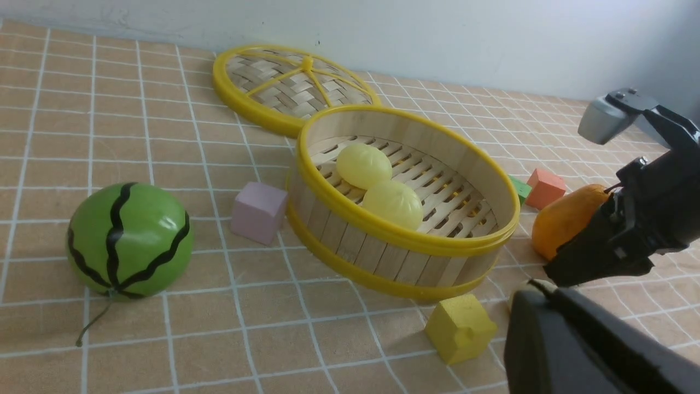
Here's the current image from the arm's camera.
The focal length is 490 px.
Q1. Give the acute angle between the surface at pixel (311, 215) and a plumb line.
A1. Roughly 2°

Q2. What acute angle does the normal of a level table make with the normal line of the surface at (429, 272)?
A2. Roughly 90°

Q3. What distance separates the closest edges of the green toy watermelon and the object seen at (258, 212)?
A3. Roughly 70 millimetres

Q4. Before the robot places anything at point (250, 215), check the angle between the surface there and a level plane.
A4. Roughly 90°

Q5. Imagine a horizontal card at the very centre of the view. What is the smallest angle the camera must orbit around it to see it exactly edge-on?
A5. Roughly 34°

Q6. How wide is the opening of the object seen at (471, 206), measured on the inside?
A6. Roughly 210 millimetres

